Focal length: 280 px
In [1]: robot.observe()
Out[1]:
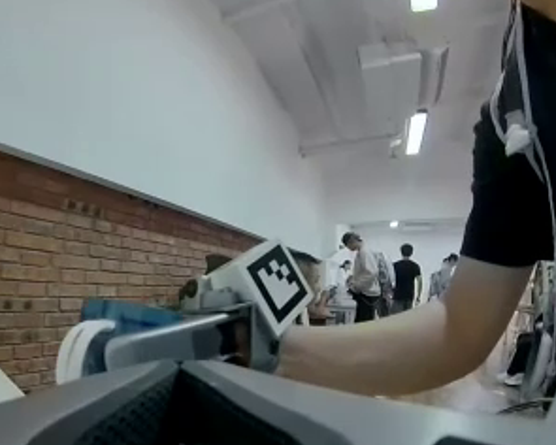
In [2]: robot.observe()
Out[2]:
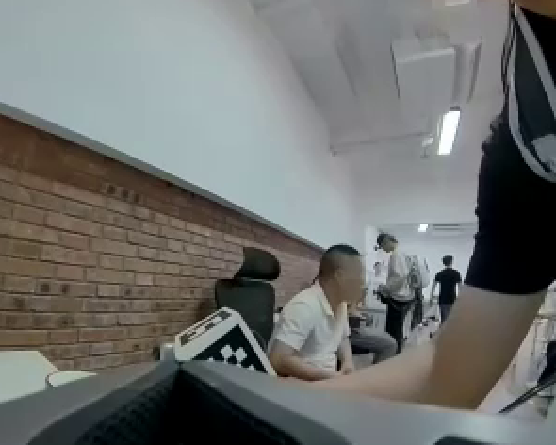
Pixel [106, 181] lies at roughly 0.89 metres from the camera.
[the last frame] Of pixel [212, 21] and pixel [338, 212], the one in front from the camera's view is pixel [212, 21].
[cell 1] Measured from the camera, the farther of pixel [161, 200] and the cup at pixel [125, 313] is pixel [161, 200].
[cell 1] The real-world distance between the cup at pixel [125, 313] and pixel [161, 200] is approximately 1.16 metres.
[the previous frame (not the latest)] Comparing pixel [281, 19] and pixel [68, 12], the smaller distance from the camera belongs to pixel [68, 12].
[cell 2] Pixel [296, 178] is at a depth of 2.42 metres.
